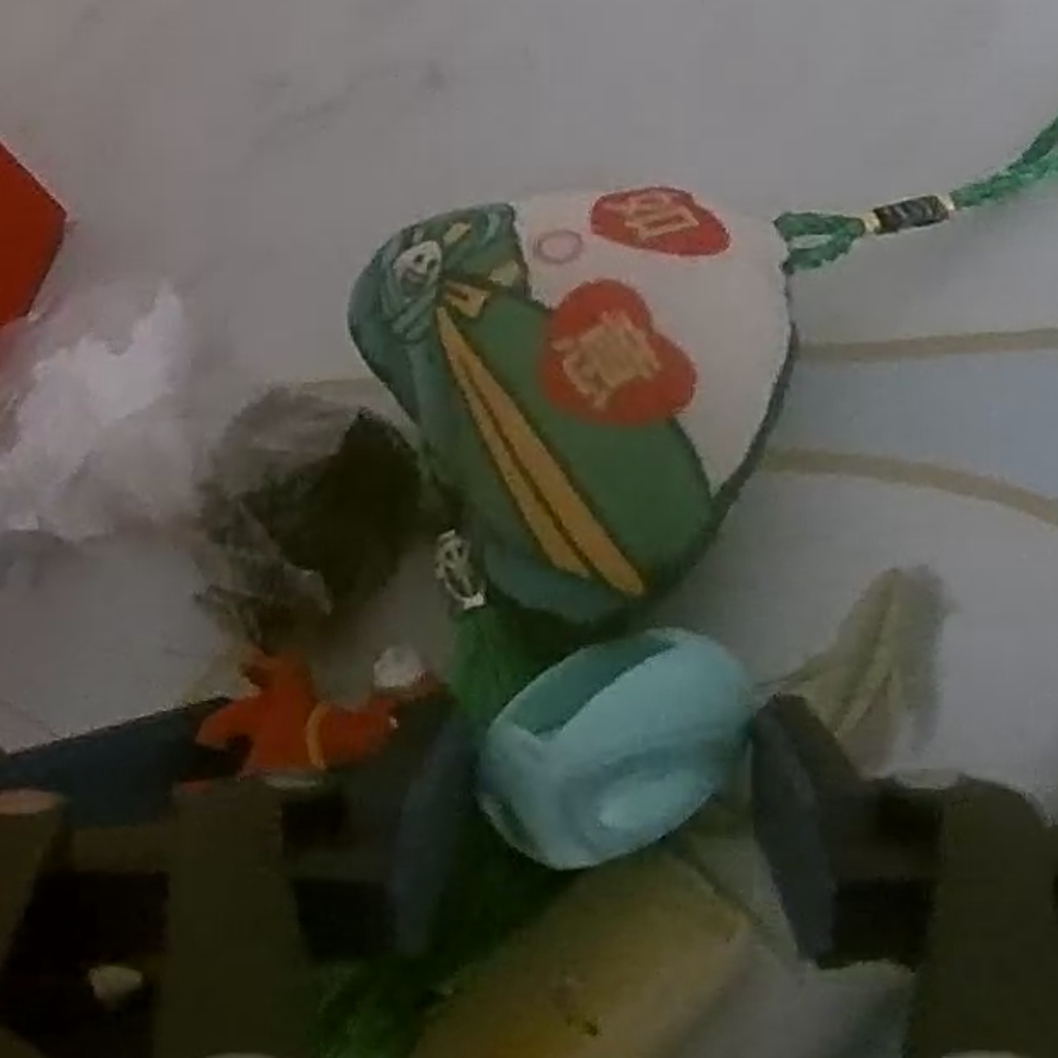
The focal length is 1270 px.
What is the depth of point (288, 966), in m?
0.07
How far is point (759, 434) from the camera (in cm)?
17.5
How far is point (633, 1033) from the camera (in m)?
0.14
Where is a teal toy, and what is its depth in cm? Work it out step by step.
Position in the image: (621, 739)
Endpoints: (503, 836), (730, 655)
Size in pixels = sqrt((730 - 503)**2 + (836 - 655)**2) = 290 px
Actual size ~ 3.1 cm
Distance = focal length * actual size / size in pixels = 1270 * 3.1 / 290 = 13.6 cm
